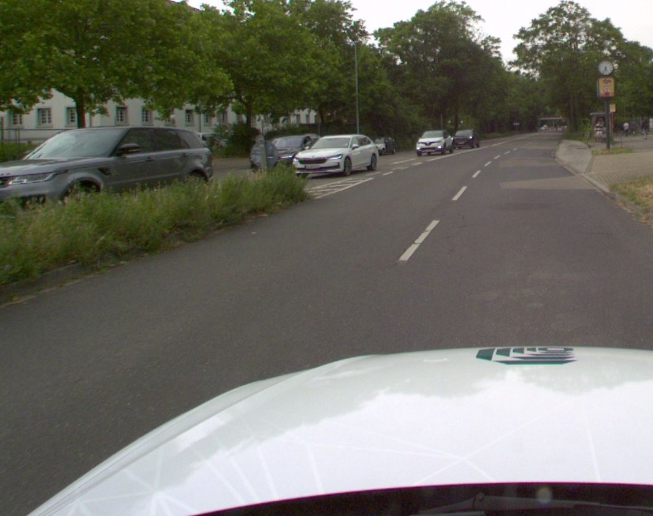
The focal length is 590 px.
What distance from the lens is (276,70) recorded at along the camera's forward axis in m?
39.4

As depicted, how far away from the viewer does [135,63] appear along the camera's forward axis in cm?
2889

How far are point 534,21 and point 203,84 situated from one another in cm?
4395

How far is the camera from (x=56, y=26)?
28342 millimetres

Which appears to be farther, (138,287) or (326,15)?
(326,15)

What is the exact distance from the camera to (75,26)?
28687 mm

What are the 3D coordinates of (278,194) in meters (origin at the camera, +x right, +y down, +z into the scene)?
(-0.91, -1.29, 13.11)

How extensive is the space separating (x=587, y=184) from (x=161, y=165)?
10306 mm

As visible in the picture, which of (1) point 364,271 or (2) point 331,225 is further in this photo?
(2) point 331,225

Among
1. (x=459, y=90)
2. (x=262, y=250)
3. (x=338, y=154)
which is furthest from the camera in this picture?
(x=459, y=90)

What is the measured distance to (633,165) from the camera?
66.4 ft

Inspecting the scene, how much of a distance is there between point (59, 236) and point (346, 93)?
42003 mm

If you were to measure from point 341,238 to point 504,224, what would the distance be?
259 cm

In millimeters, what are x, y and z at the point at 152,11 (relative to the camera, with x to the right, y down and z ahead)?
(-7829, -11213, 29435)

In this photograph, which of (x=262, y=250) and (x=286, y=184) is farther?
(x=286, y=184)

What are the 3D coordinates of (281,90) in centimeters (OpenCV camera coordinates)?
(-307, -1112, 4210)

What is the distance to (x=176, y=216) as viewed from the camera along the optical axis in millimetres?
9632

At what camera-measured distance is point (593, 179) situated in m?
16.5

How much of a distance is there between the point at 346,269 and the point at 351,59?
51916 millimetres

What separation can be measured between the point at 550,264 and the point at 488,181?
11667 mm

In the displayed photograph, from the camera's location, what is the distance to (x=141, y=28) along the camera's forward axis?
1142 inches

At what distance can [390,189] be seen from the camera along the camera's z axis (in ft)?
55.7

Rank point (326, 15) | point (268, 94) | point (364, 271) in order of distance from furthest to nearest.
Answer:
point (326, 15) → point (268, 94) → point (364, 271)
